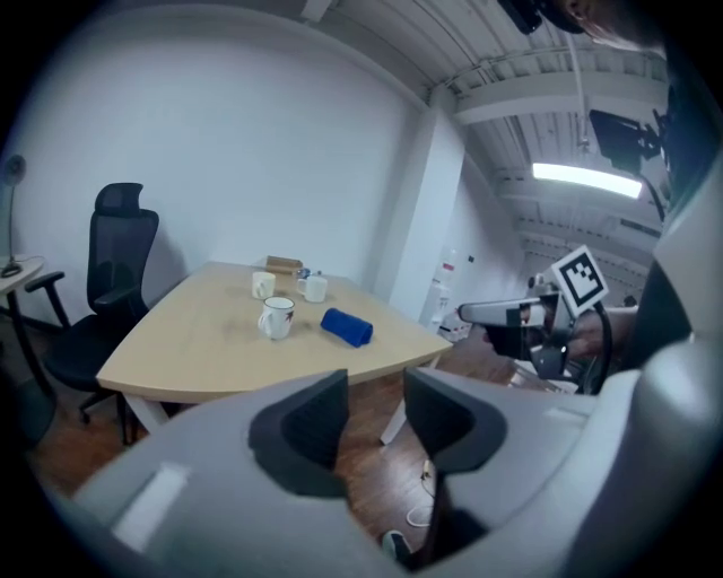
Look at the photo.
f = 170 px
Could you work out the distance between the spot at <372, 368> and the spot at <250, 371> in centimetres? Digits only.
26.8
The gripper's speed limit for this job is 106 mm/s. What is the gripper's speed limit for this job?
106 mm/s.
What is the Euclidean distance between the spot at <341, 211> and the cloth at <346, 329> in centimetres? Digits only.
100.0
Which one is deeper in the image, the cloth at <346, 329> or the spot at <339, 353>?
cloth at <346, 329>
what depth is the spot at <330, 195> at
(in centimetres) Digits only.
111.3
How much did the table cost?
I can't tell what the table cost from a photo.
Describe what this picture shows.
A gripper's open jaws face a light wooden table holding mugs, a rolled-up blue item and a small brown object, with an office chair beside it and a person partly visible at the right.
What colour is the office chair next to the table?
The office chair is black.
